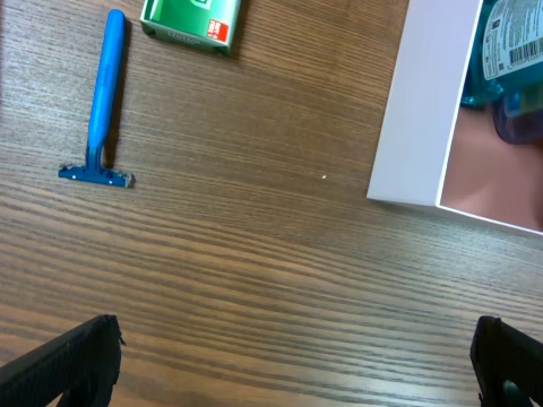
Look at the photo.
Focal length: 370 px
If you cropped inward from the right edge of this photo, which would be cut off first, the green packet located at (196, 23) or the blue razor located at (92, 173)? the green packet
Sweeping upward from the bottom border of the picture, would the blue razor located at (92, 173) be reached after the green packet located at (196, 23)? no
In the camera view, which side of the blue razor located at (92, 173), right or left, faces away from the gripper? left
The box located at (441, 131) would end up on which side, right or left, if the picture were turned through 360°? right
